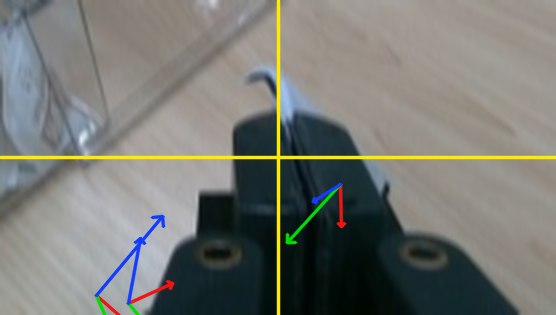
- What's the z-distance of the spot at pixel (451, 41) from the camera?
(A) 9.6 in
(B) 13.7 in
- (B) 13.7 in
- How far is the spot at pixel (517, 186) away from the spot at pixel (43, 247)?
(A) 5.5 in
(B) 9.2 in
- (B) 9.2 in
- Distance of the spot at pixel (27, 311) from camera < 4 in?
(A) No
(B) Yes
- (A) No
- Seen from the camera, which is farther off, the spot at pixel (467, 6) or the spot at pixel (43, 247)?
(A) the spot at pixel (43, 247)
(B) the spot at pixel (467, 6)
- (B) the spot at pixel (467, 6)
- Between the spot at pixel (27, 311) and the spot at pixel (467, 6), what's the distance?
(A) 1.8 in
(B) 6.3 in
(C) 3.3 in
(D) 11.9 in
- (D) 11.9 in
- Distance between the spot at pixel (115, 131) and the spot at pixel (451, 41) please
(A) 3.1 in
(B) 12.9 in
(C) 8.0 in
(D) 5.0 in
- (C) 8.0 in
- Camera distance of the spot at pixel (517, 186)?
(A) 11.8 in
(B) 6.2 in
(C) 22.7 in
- (A) 11.8 in
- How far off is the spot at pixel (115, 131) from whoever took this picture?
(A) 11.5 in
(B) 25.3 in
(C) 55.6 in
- (A) 11.5 in
